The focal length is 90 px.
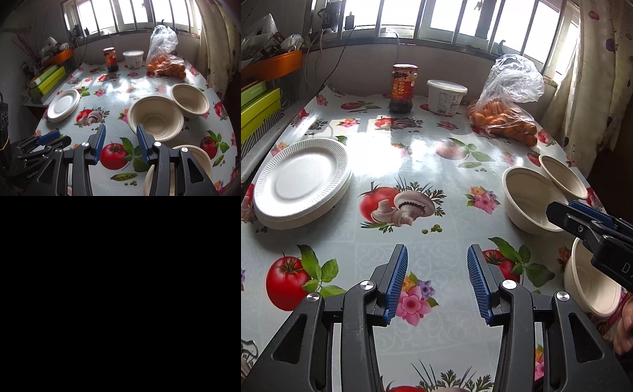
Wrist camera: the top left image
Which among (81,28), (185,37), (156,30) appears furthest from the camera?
(81,28)

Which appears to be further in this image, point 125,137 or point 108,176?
point 125,137

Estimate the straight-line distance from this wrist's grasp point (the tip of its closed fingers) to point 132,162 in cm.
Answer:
10.4

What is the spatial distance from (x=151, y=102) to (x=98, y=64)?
60.7cm

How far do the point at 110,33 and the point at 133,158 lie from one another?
0.758 m

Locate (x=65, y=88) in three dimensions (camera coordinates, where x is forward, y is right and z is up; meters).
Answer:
(0.464, -0.315, 0.080)

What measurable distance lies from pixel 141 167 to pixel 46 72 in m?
0.736

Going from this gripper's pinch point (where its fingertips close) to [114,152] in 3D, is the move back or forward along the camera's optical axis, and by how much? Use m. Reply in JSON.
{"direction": "forward", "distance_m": 0.064}

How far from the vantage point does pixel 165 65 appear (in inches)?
14.51

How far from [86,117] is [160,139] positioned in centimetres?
23.4

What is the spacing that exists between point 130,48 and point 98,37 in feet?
0.862

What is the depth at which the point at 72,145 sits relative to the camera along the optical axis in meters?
0.221

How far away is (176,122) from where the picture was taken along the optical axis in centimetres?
18.4

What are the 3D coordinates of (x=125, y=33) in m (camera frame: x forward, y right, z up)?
(0.529, 0.036, 0.500)

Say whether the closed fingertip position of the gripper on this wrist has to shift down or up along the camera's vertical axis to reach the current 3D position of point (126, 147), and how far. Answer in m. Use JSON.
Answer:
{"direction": "down", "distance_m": 0.068}

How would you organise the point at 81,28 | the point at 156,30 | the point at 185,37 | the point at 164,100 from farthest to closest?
the point at 81,28
the point at 185,37
the point at 156,30
the point at 164,100

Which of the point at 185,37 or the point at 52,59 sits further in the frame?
the point at 52,59

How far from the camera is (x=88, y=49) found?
0.644 m

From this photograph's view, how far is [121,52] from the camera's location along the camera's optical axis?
629 mm

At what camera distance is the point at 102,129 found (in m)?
0.107

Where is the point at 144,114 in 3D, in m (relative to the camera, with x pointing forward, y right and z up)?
(0.242, 0.066, -0.031)

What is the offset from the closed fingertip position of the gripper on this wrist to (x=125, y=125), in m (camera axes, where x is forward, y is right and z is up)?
(0.116, 0.012, -0.025)

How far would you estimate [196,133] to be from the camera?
171 millimetres

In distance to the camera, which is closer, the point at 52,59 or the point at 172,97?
the point at 172,97

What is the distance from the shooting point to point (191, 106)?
0.229 meters

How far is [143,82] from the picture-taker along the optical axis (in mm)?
376

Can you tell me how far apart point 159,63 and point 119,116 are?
1.079 ft
